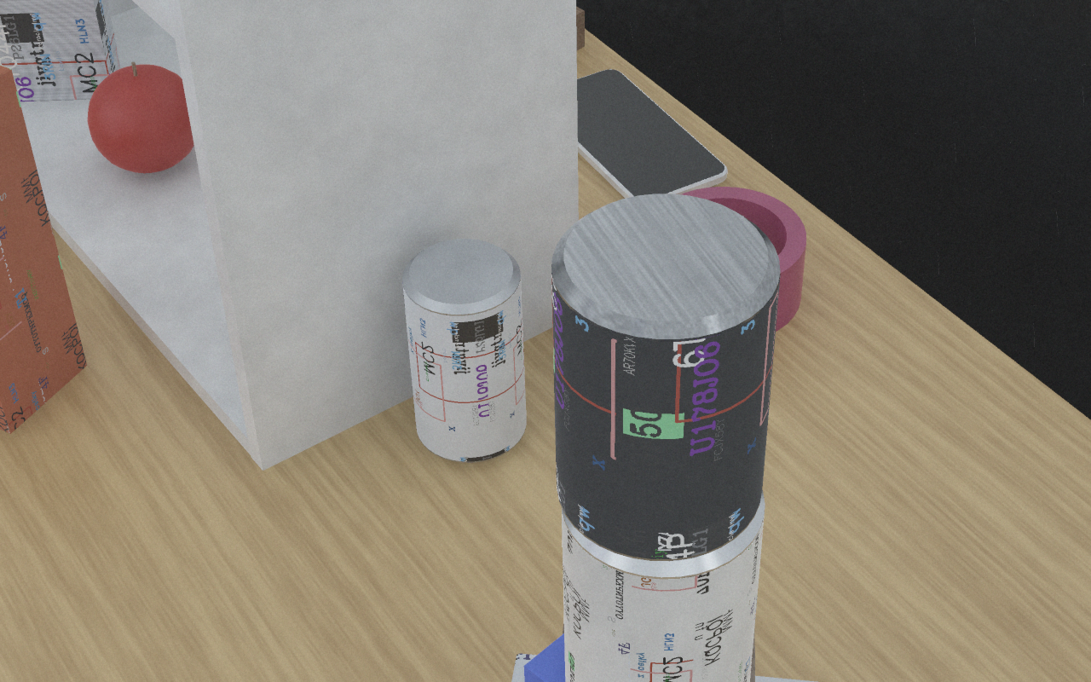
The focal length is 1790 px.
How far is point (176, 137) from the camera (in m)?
1.224
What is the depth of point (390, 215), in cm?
100.6
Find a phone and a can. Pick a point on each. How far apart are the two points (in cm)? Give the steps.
Phone: pixel (638, 141), depth ≈ 128.5 cm
Can: pixel (466, 349), depth ≈ 99.2 cm
Offset across the image ≈ 18.4 cm
Depth offset = 128.5 - 99.2 = 29.3 cm
Total distance = √(offset across the image² + depth offset²) = √(18.4² + 29.3²) = 34.6 cm
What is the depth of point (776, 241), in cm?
116.1
